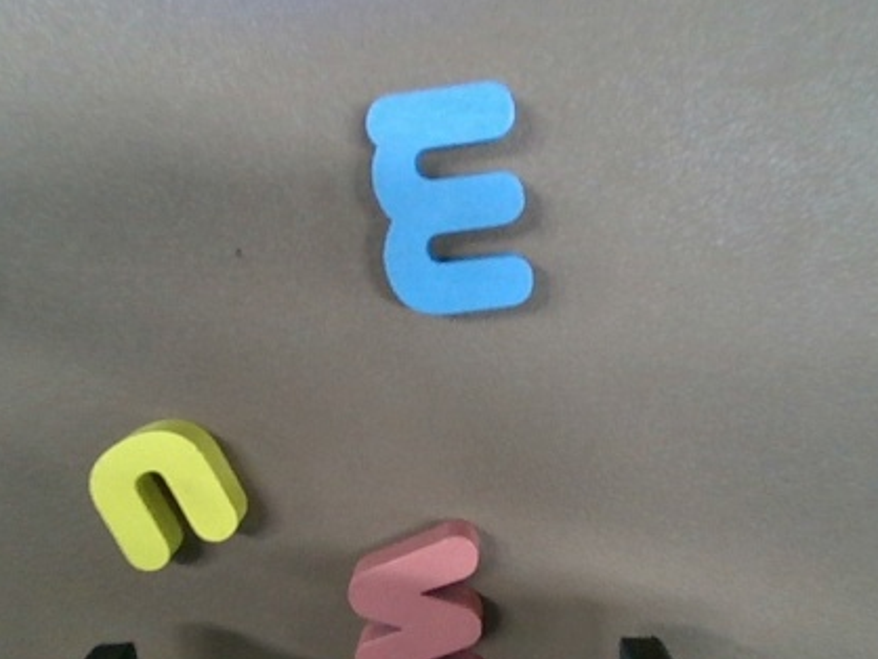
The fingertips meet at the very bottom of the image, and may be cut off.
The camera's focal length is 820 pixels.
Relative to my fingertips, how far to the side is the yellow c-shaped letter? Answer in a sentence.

Centering the tool tip on the yellow c-shaped letter calls for a sideways translation of 3.6 centimeters to the left.

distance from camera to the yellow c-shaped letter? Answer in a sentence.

The camera is separated from the yellow c-shaped letter by 14.5 centimeters.

